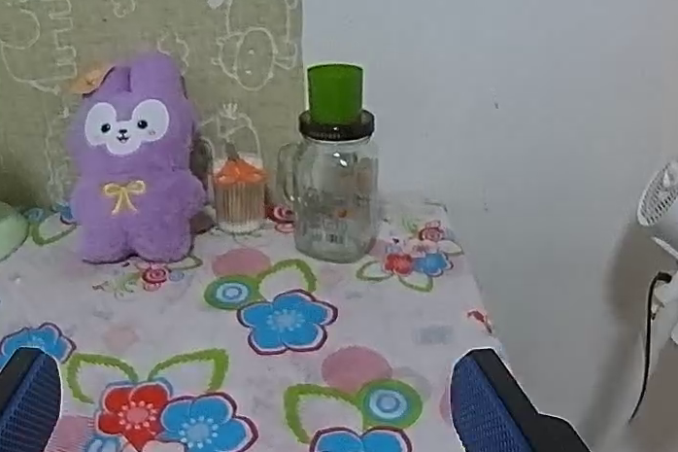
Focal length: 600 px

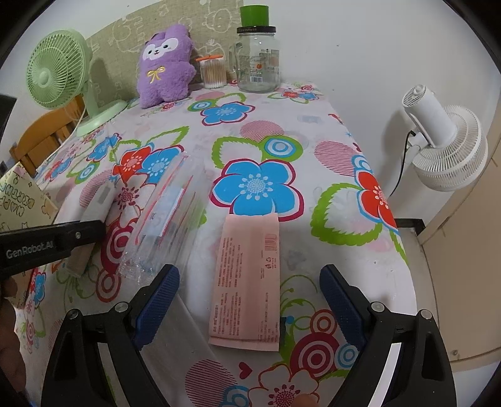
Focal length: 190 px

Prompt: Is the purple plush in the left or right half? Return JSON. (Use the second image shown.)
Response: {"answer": "left"}

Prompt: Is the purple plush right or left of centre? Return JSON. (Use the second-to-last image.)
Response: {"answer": "left"}

